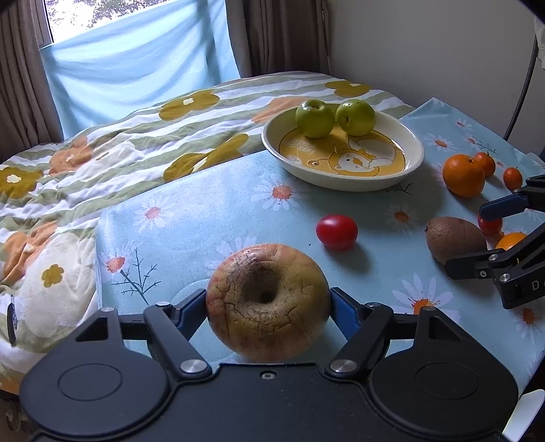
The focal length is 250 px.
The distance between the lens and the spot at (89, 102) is 103.6 cm.
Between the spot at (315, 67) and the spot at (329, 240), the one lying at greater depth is the spot at (315, 67).
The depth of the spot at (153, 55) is 104.5 cm.
